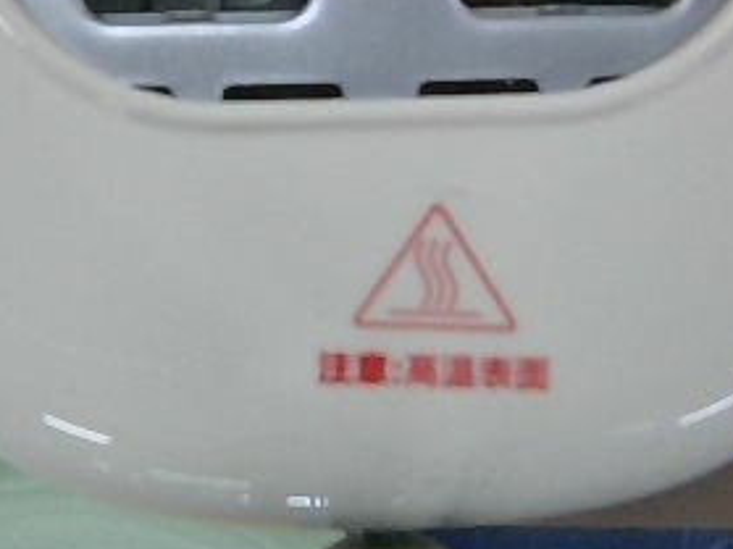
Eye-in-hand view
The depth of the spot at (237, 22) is 136 mm.
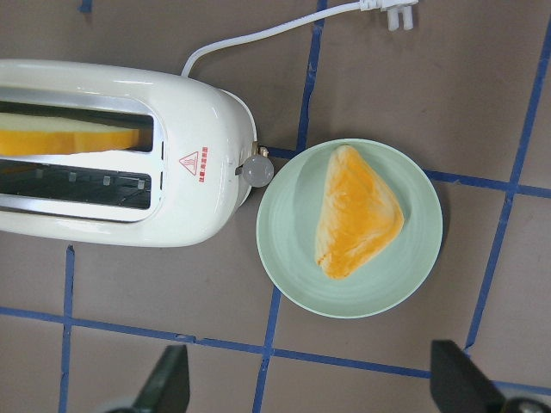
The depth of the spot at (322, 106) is 423 mm.
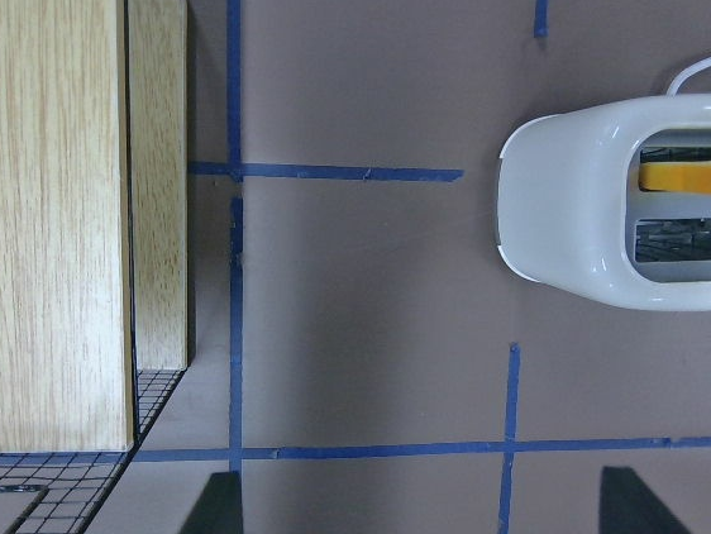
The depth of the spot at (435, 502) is 522 mm.
